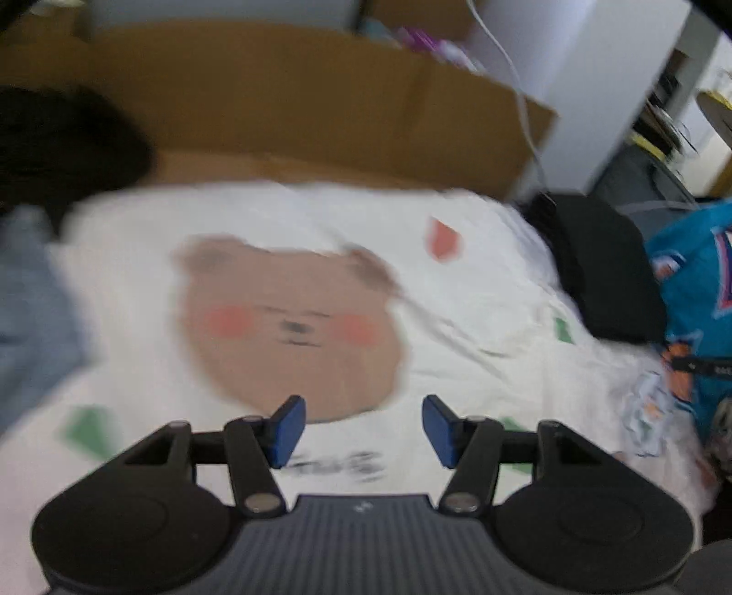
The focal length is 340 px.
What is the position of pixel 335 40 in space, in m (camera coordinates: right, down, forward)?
(-0.038, -0.396, 0.354)

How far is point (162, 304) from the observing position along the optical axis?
254mm

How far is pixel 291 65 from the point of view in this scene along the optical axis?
0.379 m

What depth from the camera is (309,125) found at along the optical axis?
462 millimetres

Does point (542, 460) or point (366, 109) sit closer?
point (542, 460)

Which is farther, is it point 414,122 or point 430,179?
point 430,179

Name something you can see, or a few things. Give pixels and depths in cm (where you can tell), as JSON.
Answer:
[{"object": "cardboard panel", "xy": [298, 110], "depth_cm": 43.9}, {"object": "cover", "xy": [481, 321], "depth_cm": 34.0}, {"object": "dark garment", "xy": [60, 147]}, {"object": "light blue garment", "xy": [32, 321]}]

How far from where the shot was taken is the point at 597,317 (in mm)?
405

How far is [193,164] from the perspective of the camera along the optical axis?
422 millimetres

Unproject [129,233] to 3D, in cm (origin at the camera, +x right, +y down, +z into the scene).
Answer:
(-24.1, -9.3, 28.2)

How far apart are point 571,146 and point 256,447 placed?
70.7cm

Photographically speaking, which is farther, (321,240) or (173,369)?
(321,240)

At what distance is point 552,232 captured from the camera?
0.489 meters

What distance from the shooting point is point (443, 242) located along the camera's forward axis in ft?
1.338

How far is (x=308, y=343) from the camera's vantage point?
27.5 cm

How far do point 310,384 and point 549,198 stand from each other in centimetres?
51.2

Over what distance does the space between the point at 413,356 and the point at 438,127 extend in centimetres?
39.4

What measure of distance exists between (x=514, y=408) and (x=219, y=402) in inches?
9.88
